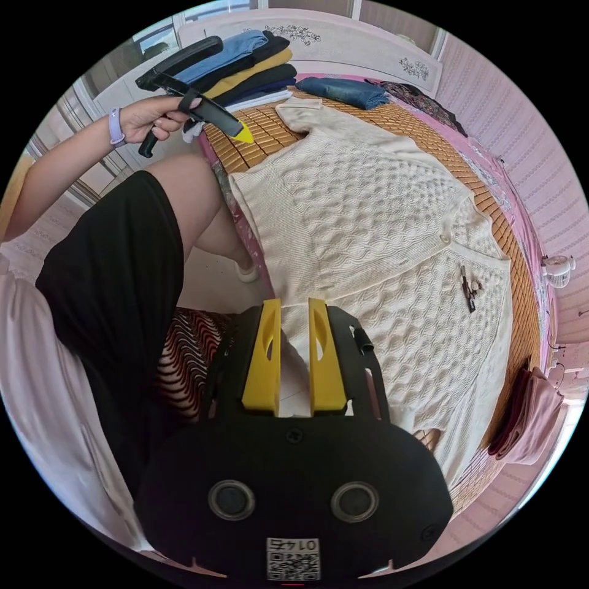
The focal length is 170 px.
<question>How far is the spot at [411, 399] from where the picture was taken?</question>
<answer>~17.1 cm.</answer>
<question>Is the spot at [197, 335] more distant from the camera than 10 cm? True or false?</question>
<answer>True.</answer>
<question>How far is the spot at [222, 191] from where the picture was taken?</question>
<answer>~28.1 cm.</answer>
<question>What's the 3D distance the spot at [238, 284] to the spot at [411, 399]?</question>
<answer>~74.4 cm.</answer>
